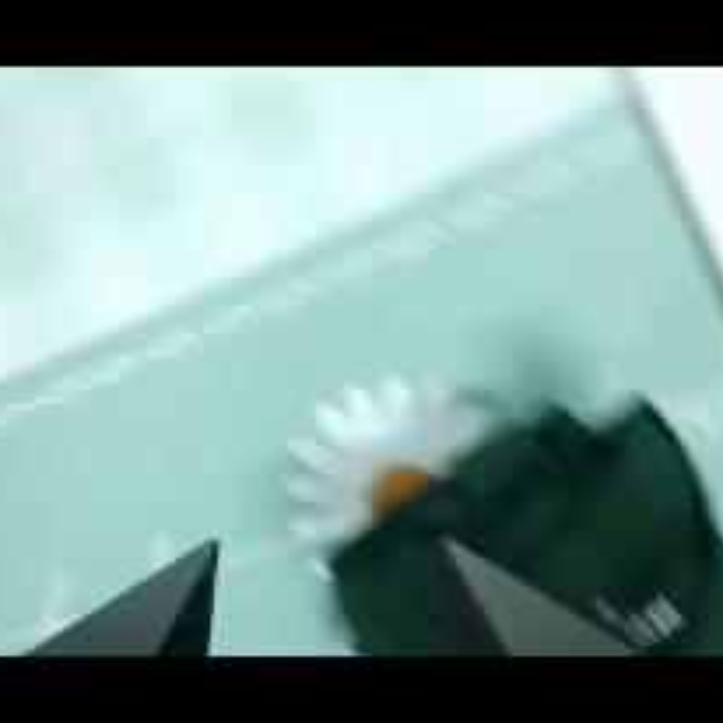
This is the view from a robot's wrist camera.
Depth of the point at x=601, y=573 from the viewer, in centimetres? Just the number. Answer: 35.2
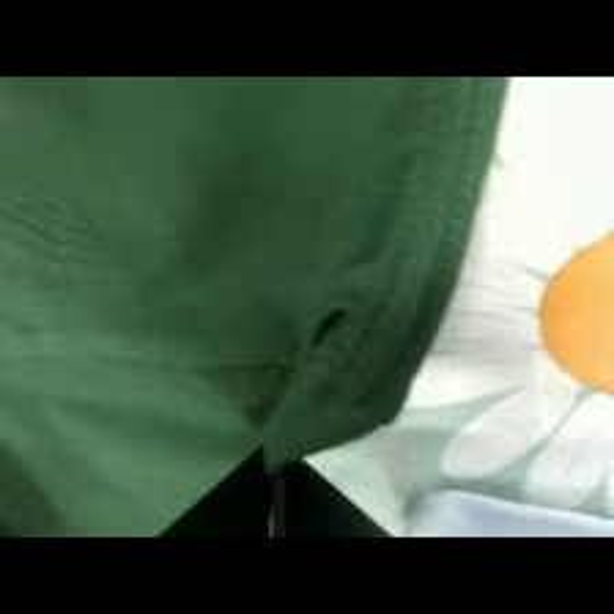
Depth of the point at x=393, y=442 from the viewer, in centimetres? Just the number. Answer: 18.1
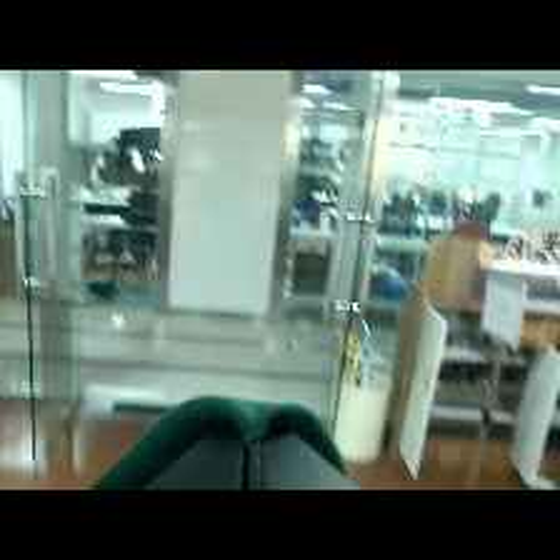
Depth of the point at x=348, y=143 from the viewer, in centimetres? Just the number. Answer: 167.1
